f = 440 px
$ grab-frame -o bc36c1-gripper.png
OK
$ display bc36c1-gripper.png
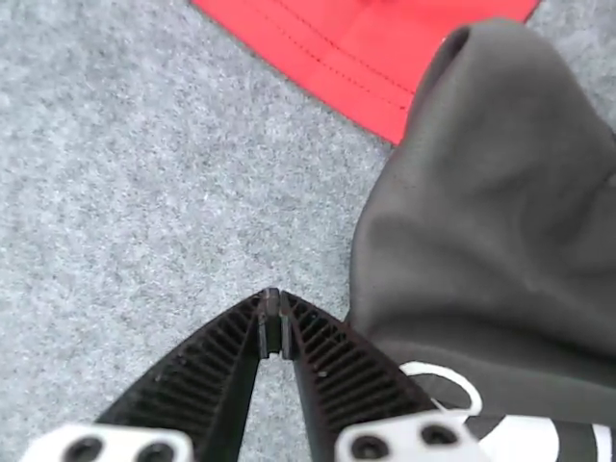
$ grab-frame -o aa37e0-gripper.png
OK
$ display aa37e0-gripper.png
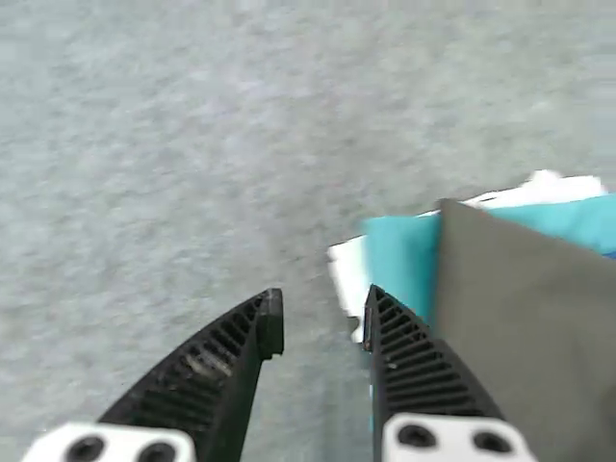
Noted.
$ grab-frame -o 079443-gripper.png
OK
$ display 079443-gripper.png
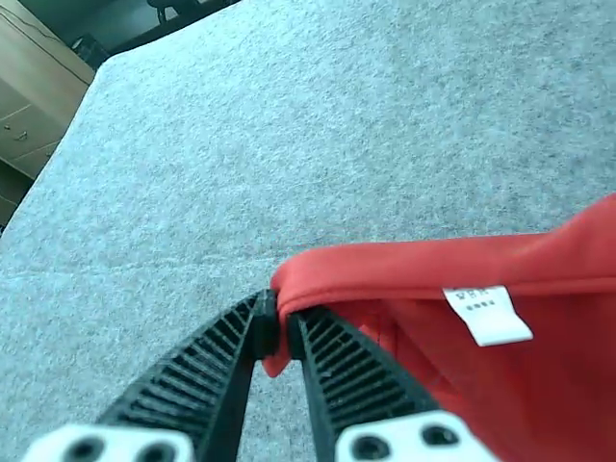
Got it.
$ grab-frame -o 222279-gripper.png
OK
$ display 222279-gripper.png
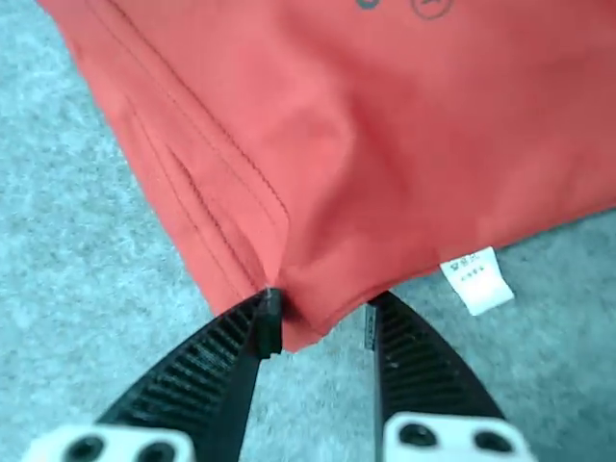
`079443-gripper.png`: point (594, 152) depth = 18.9cm
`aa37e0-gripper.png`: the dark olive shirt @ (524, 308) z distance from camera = 17.9cm
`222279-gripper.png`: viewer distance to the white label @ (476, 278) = 14.0cm
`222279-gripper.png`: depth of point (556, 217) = 13.3cm
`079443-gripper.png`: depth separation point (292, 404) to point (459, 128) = 3.3cm
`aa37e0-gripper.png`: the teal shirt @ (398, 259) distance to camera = 19.9cm
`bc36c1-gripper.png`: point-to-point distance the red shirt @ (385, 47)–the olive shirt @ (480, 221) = 6.5cm
